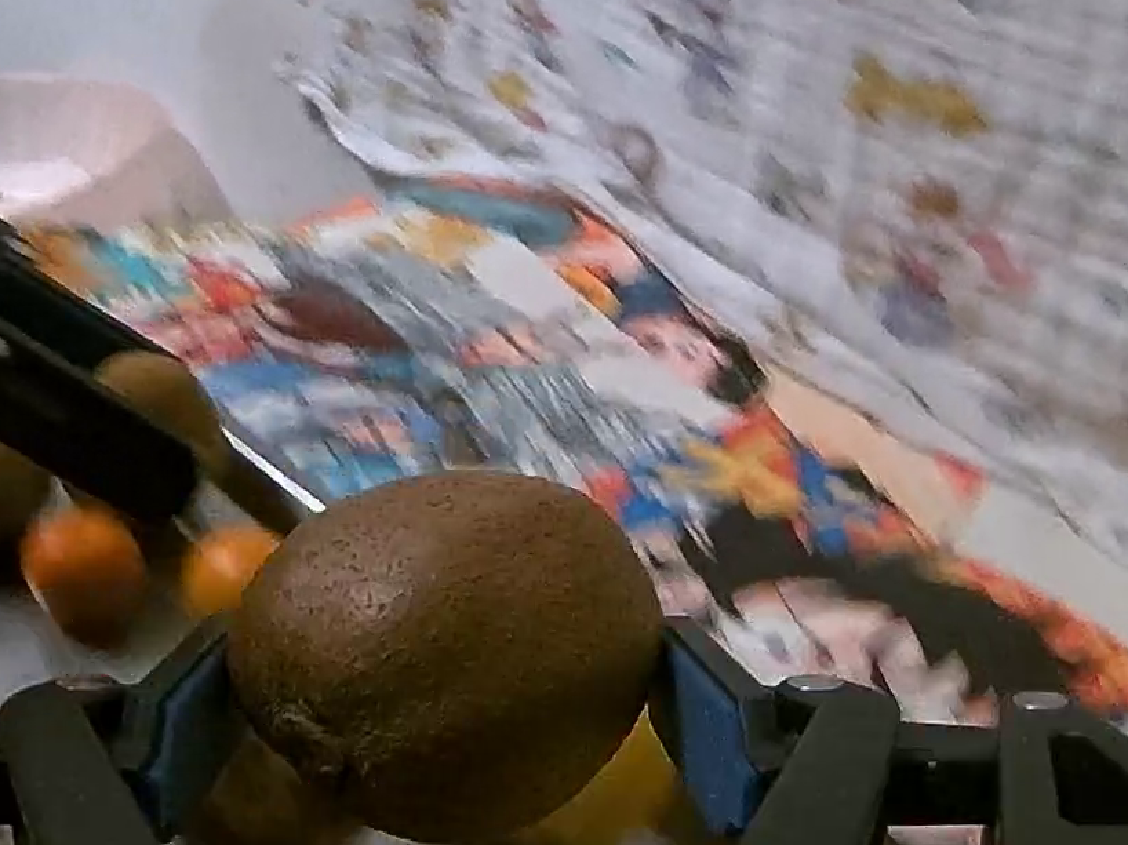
At what distance from the camera does the small fruit seen at (83,561) appear? 274 millimetres
I'd like to know the width of the kiwi seen at (443,648). 51 millimetres
Checking: how far is the kiwi seen at (443,648) from my camera right now? 116 millimetres
From the small fruit seen at (83,561), how far is the kiwi seen at (443,648)? 190 millimetres
